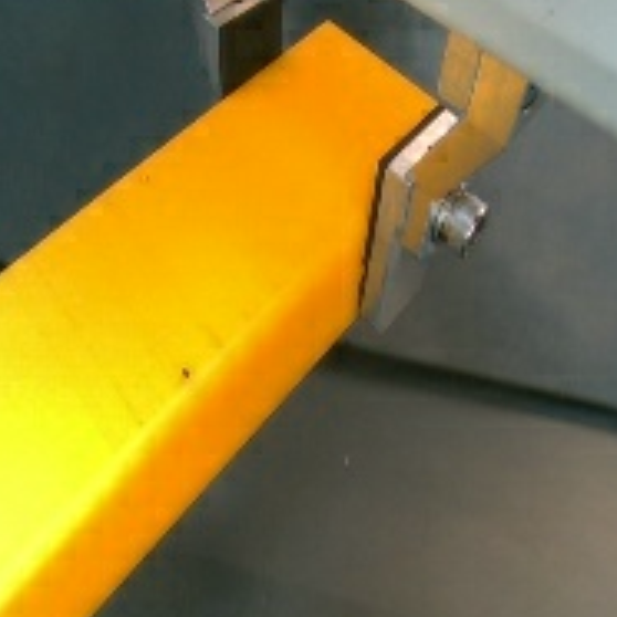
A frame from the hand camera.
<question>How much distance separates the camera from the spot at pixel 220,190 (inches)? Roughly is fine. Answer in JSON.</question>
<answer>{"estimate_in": 5}</answer>
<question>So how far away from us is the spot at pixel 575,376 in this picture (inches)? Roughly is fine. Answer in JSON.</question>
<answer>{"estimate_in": 10}</answer>
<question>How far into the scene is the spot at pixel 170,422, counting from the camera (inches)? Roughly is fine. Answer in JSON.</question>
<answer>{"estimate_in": 4}</answer>
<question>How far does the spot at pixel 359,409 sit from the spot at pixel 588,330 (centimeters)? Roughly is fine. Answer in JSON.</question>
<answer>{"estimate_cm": 11}</answer>
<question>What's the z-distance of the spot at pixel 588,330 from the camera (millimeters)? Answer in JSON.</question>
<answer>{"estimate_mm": 259}</answer>
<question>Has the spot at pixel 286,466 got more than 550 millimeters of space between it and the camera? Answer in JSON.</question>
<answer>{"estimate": false}</answer>
